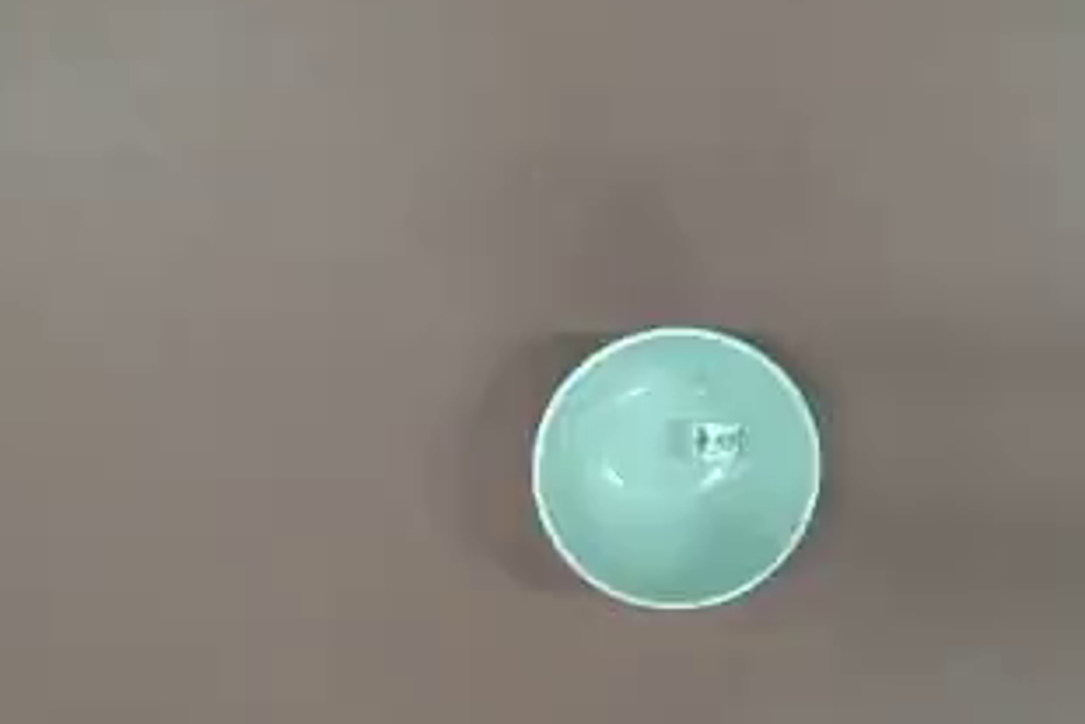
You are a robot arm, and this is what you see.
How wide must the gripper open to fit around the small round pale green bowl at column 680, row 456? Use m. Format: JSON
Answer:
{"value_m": 0.124}
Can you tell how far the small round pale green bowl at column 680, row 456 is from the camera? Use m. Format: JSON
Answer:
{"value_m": 0.612}
